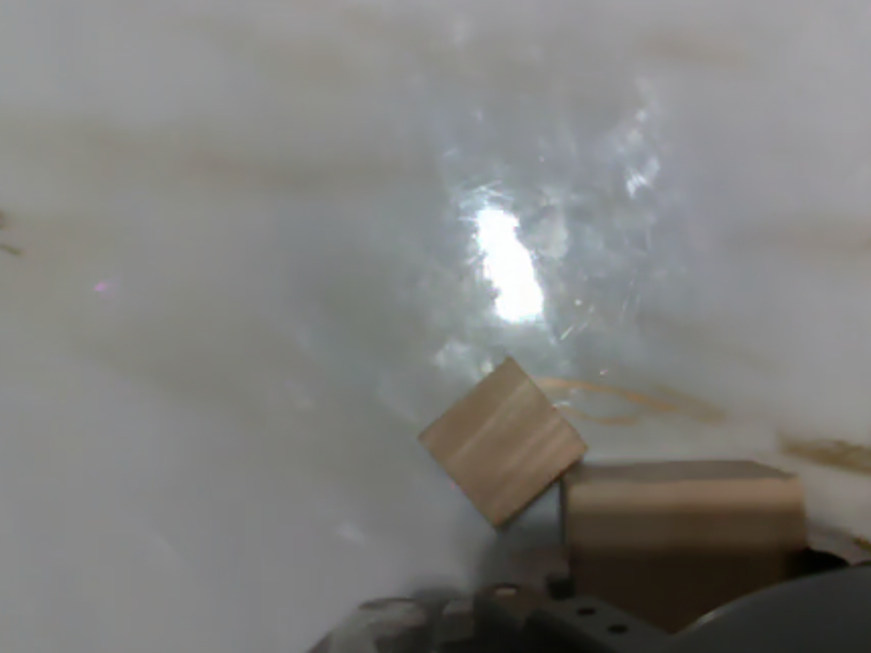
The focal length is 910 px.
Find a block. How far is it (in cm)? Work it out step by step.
Pixel: (506, 445)
Edges: (456, 484), (550, 404)
Size in pixels = sqrt((550 - 456)^2 + (484 - 404)^2) = 123 px
Actual size: about 2.9 cm
Distance = focal length * actual size / size in pixels = 910 * 2.9 / 123 = 21.5 cm
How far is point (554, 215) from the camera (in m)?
0.250
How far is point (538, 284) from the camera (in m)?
0.249
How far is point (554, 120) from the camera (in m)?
0.251
